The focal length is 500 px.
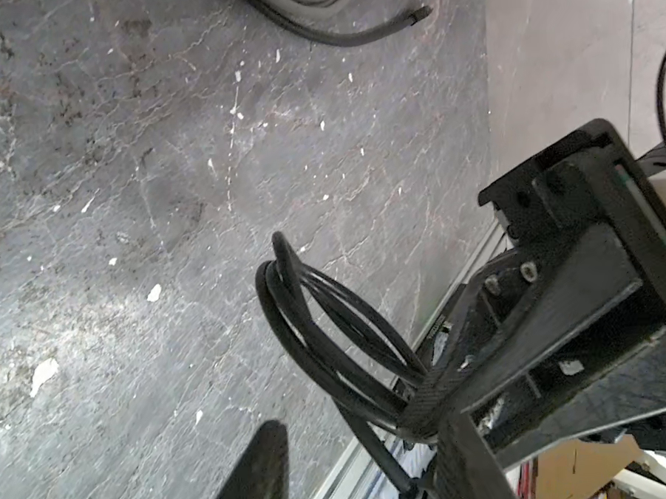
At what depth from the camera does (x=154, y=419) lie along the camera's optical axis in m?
0.255

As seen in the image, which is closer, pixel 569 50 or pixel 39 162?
pixel 39 162

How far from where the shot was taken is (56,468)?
0.218 metres

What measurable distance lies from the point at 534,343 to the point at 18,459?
0.188 metres

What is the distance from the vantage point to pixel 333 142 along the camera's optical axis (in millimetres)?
351

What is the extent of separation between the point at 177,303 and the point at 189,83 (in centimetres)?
10.1

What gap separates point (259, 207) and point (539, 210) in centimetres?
16.8

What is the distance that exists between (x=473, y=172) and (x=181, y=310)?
0.469 meters

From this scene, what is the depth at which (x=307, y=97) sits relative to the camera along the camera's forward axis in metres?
0.320

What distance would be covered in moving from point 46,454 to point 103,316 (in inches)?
1.96

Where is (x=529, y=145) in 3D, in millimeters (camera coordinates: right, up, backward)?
(300, 152, -723)

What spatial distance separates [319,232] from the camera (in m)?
0.352

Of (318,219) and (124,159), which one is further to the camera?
(318,219)

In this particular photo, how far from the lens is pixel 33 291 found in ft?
0.647

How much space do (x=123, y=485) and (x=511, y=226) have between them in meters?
0.200

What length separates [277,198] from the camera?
1.012 feet

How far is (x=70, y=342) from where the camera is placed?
21.3 centimetres

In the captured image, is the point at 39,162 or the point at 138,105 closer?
the point at 39,162

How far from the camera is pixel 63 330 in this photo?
0.210 metres

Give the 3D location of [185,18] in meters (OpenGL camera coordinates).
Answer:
(-0.071, 0.106, -0.231)

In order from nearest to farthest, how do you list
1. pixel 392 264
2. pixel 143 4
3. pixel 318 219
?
pixel 143 4 < pixel 318 219 < pixel 392 264

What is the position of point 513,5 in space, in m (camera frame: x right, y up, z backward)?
(0.259, 0.328, -0.653)

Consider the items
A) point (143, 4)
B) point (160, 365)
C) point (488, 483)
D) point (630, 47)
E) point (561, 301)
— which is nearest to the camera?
point (488, 483)
